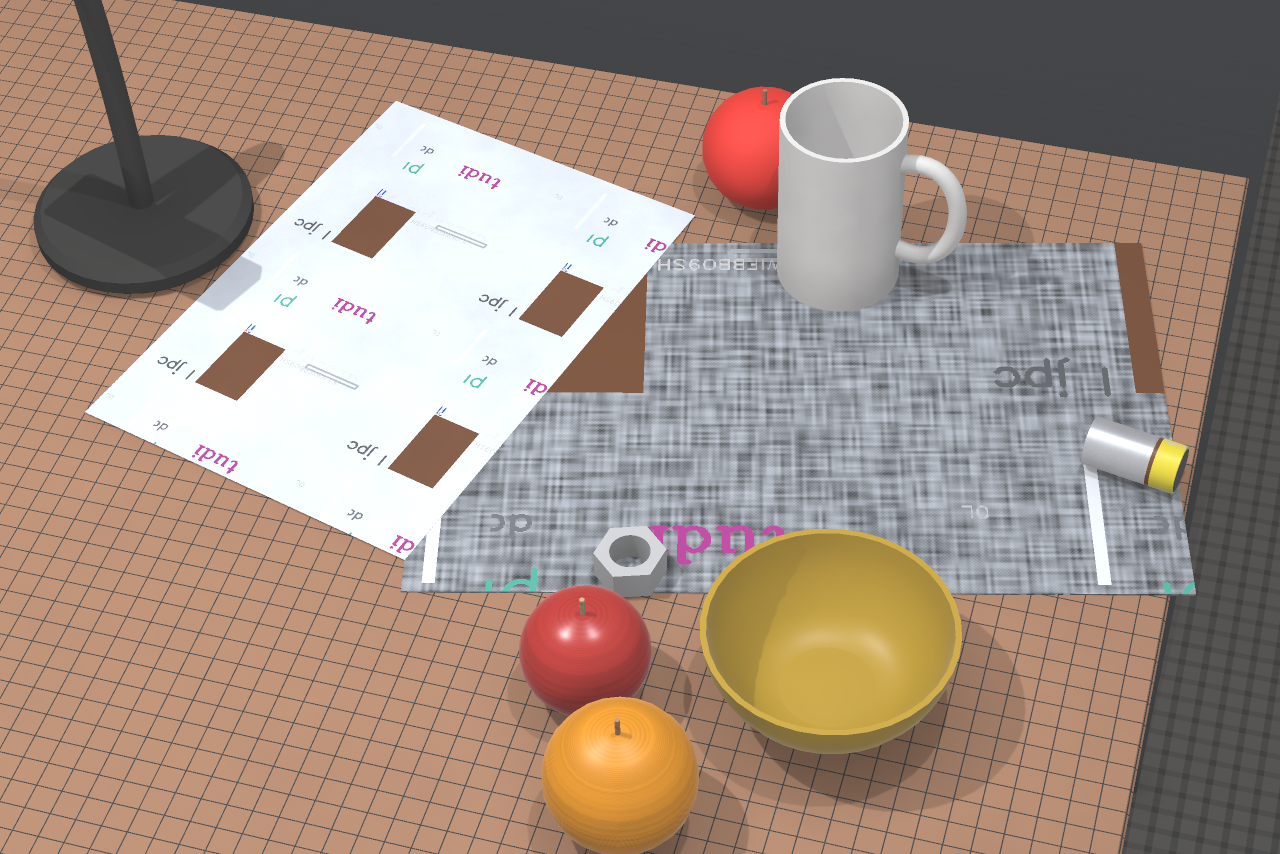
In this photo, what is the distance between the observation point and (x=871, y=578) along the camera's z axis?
1258 millimetres

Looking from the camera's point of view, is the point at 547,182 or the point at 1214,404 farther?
the point at 1214,404

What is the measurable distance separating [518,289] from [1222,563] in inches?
48.77

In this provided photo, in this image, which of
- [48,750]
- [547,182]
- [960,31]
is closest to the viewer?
[48,750]

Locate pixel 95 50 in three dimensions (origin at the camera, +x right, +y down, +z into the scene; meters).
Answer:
(-0.294, -0.203, 1.380)

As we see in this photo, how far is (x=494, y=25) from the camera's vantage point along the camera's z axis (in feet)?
6.09

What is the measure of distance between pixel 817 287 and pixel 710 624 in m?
0.26

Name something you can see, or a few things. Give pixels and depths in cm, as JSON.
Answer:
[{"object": "mug", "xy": [850, 198], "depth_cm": 136.0}, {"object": "bowl", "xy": [830, 639], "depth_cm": 126.3}]

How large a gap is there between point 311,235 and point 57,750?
1.216 ft

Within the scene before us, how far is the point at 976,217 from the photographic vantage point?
1.47 metres

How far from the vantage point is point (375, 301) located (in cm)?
143.7

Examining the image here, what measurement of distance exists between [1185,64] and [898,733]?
0.69 meters

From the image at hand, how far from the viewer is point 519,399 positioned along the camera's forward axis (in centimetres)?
138.3

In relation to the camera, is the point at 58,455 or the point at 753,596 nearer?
the point at 753,596

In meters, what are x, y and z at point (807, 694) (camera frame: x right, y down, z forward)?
(0.081, 0.130, 1.241)

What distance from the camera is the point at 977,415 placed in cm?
136.7

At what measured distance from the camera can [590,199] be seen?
4.888 ft

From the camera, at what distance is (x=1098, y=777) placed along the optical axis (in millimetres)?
1209
